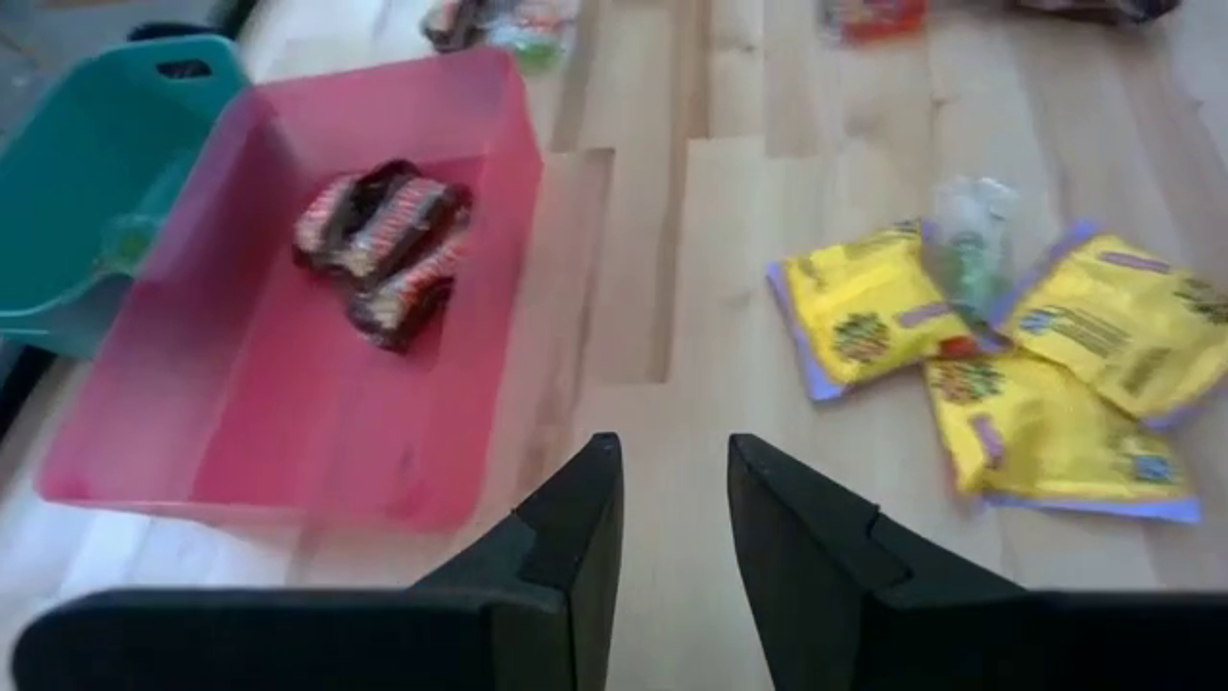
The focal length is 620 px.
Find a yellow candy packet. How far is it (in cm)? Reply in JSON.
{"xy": [1050, 452], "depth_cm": 22.9}
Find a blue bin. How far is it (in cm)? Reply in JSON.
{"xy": [100, 154], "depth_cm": 42.1}
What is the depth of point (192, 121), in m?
0.445
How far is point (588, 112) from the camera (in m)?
0.392
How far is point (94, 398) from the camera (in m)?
0.286
